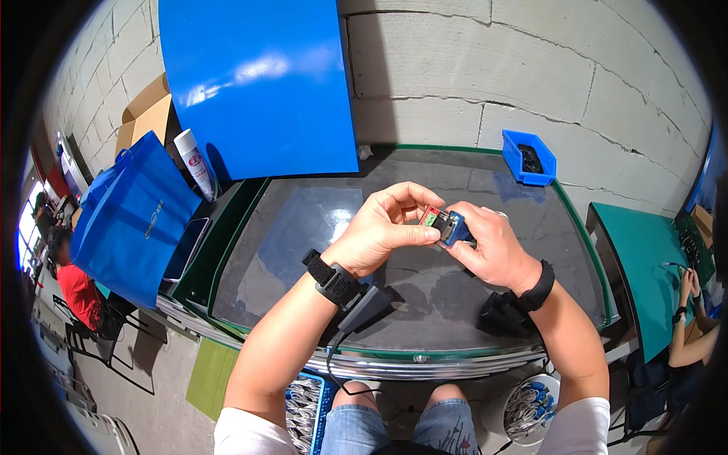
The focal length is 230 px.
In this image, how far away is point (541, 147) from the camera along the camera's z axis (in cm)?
44.3

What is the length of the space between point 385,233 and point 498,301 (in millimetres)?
165

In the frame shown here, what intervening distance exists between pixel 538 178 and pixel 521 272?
0.326m

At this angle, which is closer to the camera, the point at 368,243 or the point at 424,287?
the point at 368,243

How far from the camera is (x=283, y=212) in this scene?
43.5 centimetres

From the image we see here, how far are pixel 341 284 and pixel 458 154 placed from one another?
0.454m

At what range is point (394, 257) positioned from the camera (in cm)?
33.6

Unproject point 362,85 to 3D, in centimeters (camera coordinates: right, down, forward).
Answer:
(-3.2, -32.5, 45.4)

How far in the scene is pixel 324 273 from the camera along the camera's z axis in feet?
0.756

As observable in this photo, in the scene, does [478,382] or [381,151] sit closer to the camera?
[381,151]

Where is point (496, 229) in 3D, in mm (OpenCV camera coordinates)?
(126, 0, 224)

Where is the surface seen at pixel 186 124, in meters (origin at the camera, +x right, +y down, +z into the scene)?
(-0.501, -0.277, 0.414)

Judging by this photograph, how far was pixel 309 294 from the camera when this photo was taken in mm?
230

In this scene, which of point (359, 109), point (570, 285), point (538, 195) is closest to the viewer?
point (570, 285)

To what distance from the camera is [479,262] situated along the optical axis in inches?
9.14

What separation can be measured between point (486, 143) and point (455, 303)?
429 mm

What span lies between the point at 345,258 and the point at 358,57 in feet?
1.427

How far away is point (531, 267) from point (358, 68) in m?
0.493

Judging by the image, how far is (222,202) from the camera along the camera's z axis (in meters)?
0.482

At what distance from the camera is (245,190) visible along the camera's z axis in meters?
0.506

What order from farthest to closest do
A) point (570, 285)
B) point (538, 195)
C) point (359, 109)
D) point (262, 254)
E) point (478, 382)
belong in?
1. point (478, 382)
2. point (359, 109)
3. point (538, 195)
4. point (262, 254)
5. point (570, 285)

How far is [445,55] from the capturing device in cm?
37.4
